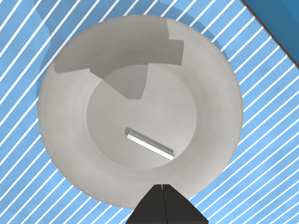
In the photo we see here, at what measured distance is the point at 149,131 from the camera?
0.799 ft

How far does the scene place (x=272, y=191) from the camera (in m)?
0.274

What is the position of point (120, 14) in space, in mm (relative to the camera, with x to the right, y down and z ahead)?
(-29, -95, 212)

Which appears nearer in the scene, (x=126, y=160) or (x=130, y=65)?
(x=130, y=65)

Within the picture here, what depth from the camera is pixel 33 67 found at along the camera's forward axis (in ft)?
0.739

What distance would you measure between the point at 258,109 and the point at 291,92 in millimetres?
39

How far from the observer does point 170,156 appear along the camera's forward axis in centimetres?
24.4

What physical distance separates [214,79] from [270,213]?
20.3 centimetres

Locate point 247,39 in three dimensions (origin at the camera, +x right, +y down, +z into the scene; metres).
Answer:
(0.100, -0.074, 0.220)

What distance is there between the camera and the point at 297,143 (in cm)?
25.5

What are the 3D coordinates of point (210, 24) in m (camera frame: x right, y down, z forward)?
(0.061, -0.087, 0.216)

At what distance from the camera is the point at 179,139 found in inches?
9.73

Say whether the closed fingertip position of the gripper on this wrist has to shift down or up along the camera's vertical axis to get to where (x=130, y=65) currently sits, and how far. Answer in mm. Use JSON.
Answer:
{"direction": "up", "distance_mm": 109}

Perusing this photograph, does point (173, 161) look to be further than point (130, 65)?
Yes

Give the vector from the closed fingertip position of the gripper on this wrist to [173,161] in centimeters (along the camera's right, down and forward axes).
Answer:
(1.9, -0.2, 9.0)

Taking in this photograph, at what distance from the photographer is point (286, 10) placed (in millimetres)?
801

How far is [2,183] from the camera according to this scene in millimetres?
265

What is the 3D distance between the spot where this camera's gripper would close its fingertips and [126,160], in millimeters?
97

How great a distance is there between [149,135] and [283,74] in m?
0.158

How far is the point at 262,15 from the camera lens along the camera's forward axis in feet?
3.134

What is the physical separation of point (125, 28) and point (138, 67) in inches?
1.60

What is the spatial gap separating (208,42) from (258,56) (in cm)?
6.2

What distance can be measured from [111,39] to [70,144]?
0.121 meters
